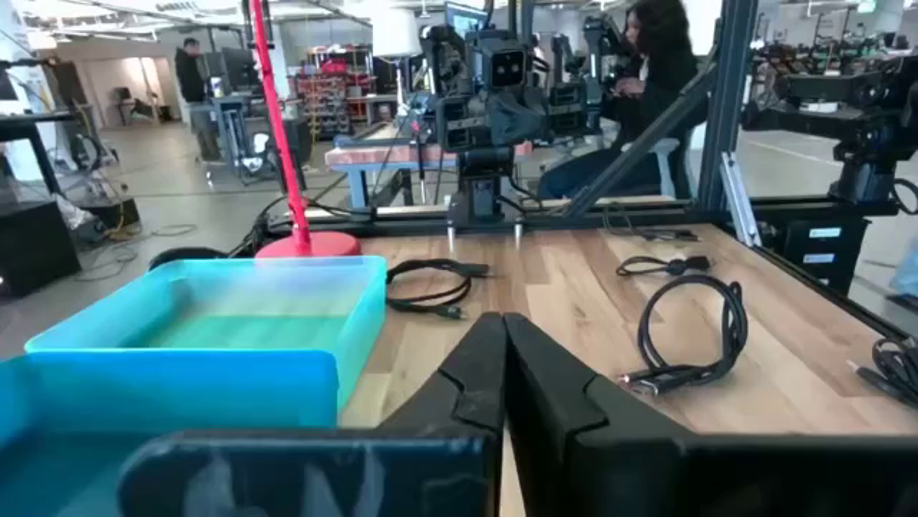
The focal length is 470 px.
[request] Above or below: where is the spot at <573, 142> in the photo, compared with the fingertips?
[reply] above
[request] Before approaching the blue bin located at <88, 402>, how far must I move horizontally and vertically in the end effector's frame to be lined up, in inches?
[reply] left 11.7, down 6.5
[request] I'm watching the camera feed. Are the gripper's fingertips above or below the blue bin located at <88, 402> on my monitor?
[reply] above
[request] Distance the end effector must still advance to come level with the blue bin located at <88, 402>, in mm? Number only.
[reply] 196
